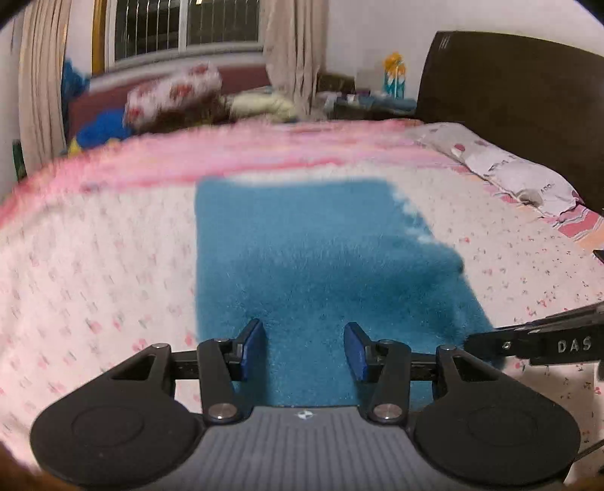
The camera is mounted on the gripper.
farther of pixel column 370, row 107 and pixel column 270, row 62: pixel column 270, row 62
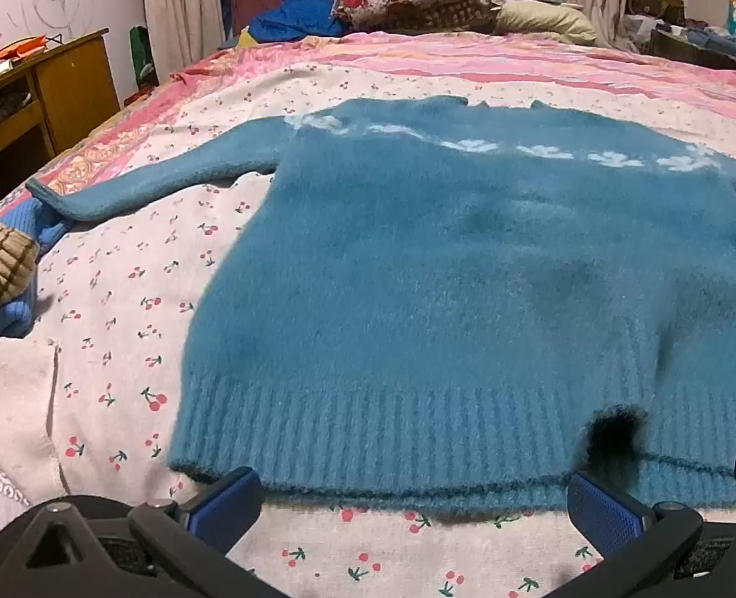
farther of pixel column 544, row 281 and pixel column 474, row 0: pixel column 474, row 0
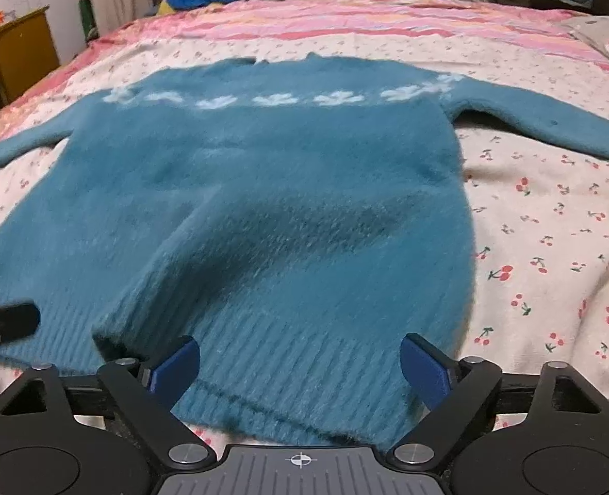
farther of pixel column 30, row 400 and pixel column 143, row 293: pixel column 143, row 293
